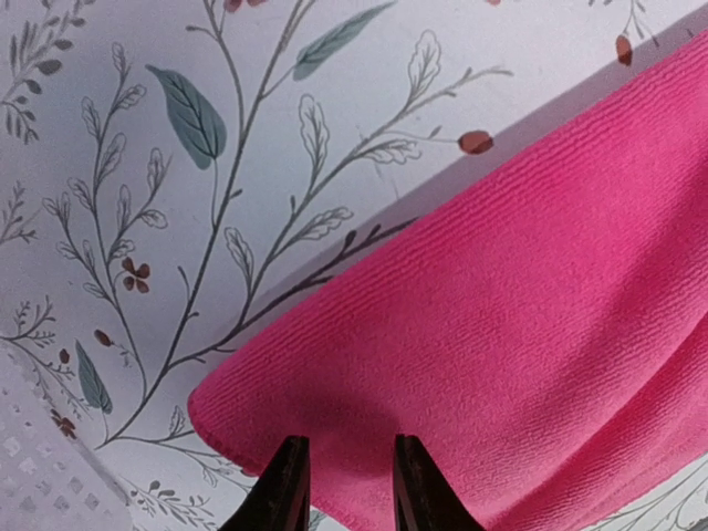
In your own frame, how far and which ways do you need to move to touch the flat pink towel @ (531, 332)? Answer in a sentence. Move the gripper 4.4 cm right, 3.5 cm up and 0.6 cm forward.
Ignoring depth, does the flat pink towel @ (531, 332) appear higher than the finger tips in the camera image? Yes.
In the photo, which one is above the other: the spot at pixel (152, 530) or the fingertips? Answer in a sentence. The fingertips appear above the spot at pixel (152, 530) in the photo.
